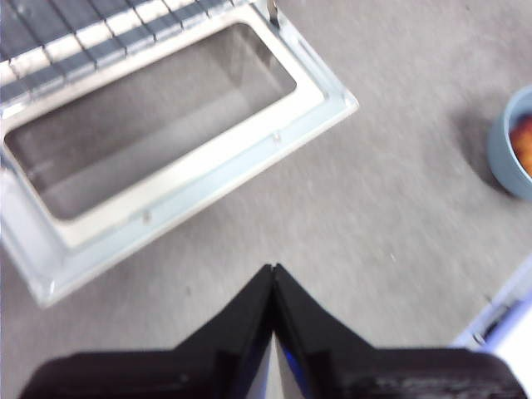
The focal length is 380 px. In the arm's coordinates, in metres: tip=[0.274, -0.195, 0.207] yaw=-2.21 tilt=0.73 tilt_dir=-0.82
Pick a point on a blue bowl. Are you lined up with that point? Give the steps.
Blue bowl: at (504, 165)
Spot straight below the gripper: (236, 321)
Error right in the picture ≈ 0.246 m
Error up in the picture ≈ 0.139 m
Picture right, in the arm's axes = (cos(yaw), sin(yaw)) = (cos(-2.21), sin(-2.21)) = (-0.597, -0.803)
Picture up, in the arm's axes = (-sin(yaw), cos(yaw)) = (0.803, -0.597)
Move = error right × picture right + error up × picture up = 0.246 × (-0.597, -0.803) + 0.139 × (0.803, -0.597) = (-0.035, -0.281) m
Goal = tip + move = (0.274, -0.195) + (-0.035, -0.281) = (0.239, -0.476) m
Length of the move = √((-0.035)² + (-0.281)²) = 0.283 m
Lined up (within 0.02 m)? 0.283 ≥ 0.02, so no
